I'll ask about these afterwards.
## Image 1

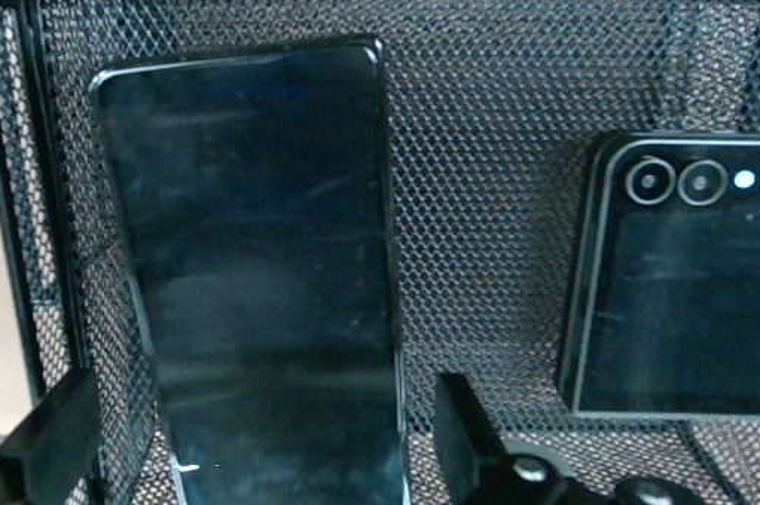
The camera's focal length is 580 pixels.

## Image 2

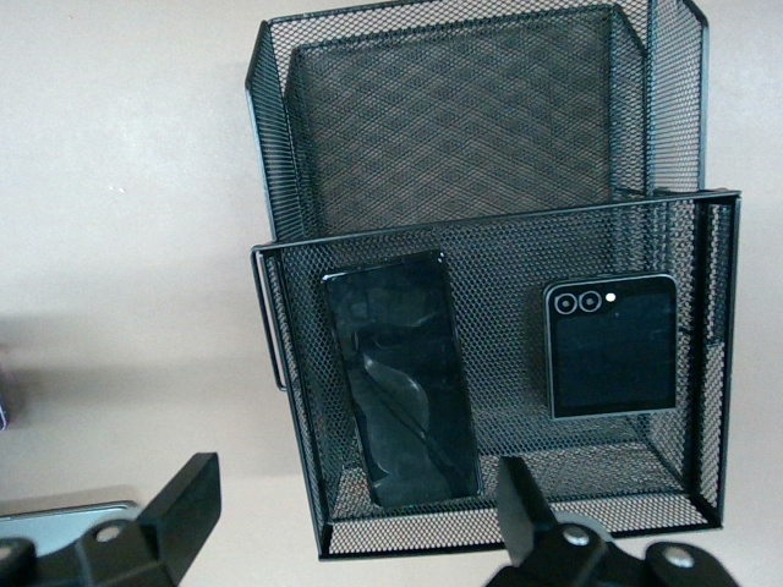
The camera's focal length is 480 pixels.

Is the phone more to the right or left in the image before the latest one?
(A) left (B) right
(A)
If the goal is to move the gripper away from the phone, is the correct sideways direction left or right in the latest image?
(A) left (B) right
(A)
